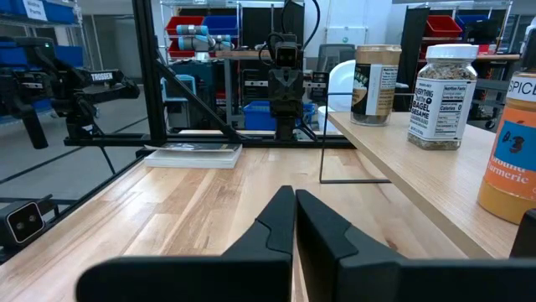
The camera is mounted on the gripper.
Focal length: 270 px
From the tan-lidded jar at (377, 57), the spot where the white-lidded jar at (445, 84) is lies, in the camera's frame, 1 inch to the right, 2 inches down and 4 inches back.
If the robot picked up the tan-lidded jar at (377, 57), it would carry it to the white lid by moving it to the right in the frame.
